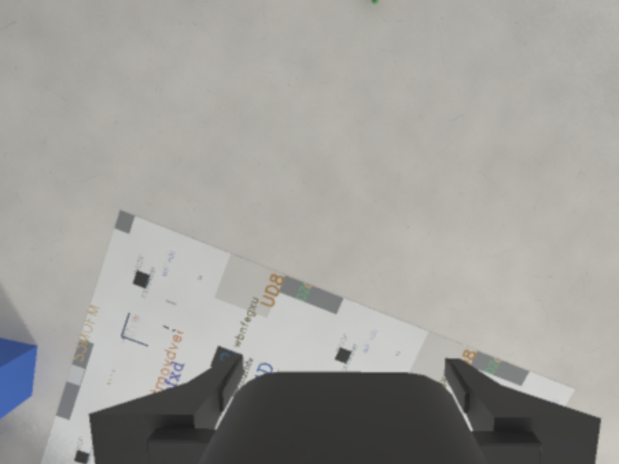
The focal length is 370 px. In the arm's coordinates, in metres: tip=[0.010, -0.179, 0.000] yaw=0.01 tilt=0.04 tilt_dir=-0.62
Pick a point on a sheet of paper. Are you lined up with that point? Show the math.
Sheet of paper: pixel (207, 317)
Going straight down, the gripper lands at: (340, 306)
Error right in the image ≈ -0.079 m
Error up in the image ≈ -0.007 m
Image right, in the arm's axes = (cos(yaw), sin(yaw)) = (cos(0.01), sin(0.01)) = (1.000, 0.010)
Image up, in the arm's axes = (-sin(yaw), cos(yaw)) = (-0.010, 1.000)
Move = error right * image right + error up * image up = -0.079 * (1.000, 0.010) + (-0.007) * (-0.010, 1.000) = (-0.079, -0.008) m
New position = tip + move = (0.010, -0.179) + (-0.079, -0.008) = (-0.069, -0.187) m
Length of the move = sqrt((-0.079)^2 + (-0.008)^2) = 0.079 m
Lined up (within 0.02 m)? 0.079 >= 0.02, so no
